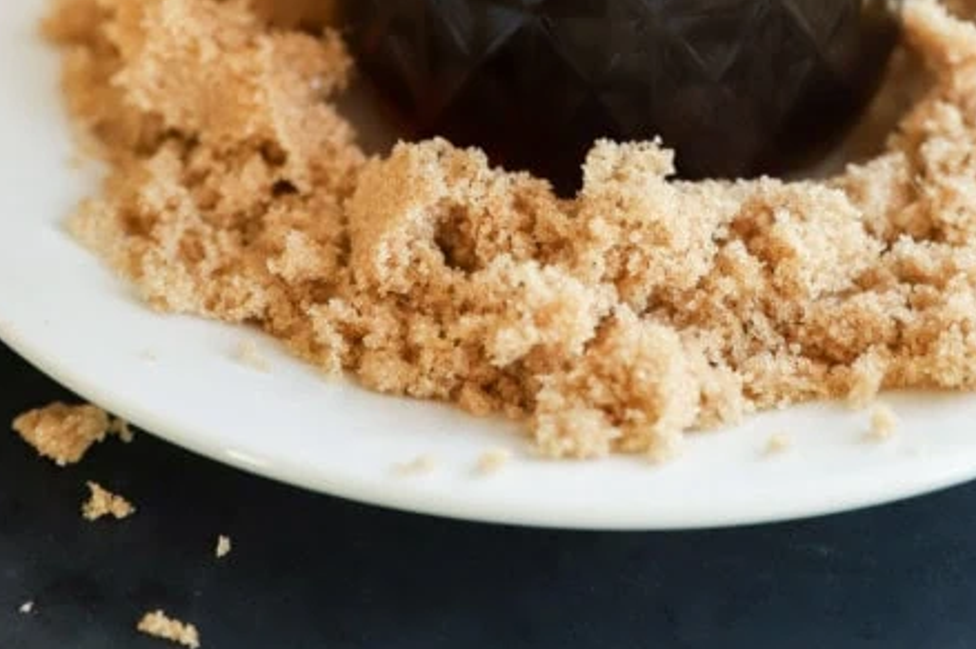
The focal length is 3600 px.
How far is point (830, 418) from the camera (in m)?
0.347
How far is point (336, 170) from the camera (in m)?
0.375
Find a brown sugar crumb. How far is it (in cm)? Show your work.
Position in the image: (65, 430)
Edges: (14, 430), (127, 427)
Span in the image = √((127 - 14)² + (430 - 427)²) = 113 px
Real span ≈ 1.2 cm
Distance = focal length · real span / span in the image = 3600 · 1.2 / 113 = 38.2 cm
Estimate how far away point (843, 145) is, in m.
0.394
